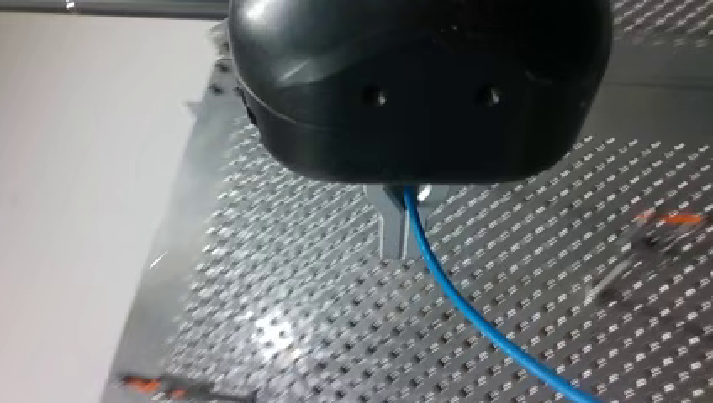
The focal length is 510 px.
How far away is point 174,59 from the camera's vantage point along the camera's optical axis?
0.637 m

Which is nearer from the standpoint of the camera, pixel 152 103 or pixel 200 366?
pixel 200 366

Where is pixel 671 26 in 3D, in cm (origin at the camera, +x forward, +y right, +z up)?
(52.5, 31.9, 19.2)

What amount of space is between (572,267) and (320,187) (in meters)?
0.242

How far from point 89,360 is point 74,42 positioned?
42.8 centimetres

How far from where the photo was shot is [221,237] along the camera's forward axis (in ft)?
1.626

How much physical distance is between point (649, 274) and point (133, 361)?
0.453 metres

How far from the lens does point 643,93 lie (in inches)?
19.58

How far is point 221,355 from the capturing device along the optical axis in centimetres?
45.2

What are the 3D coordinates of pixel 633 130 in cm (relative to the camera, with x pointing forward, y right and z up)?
(48.3, 25.6, 7.8)

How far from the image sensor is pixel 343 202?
1.621 ft

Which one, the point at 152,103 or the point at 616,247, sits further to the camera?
the point at 152,103

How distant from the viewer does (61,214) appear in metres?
0.558

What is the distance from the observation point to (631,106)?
49.3 centimetres

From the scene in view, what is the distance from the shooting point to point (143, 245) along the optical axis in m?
0.526

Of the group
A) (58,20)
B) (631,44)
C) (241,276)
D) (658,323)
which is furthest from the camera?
(58,20)

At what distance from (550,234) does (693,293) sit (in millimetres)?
118

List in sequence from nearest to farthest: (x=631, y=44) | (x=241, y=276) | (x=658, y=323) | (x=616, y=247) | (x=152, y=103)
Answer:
1. (x=658, y=323)
2. (x=616, y=247)
3. (x=241, y=276)
4. (x=631, y=44)
5. (x=152, y=103)

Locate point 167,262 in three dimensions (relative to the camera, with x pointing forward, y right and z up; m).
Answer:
(0.494, -0.186, -0.048)

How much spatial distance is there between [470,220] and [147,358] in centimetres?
31.6

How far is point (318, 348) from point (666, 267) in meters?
0.300

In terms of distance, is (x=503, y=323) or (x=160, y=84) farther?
(x=160, y=84)

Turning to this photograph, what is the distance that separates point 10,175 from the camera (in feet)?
1.961
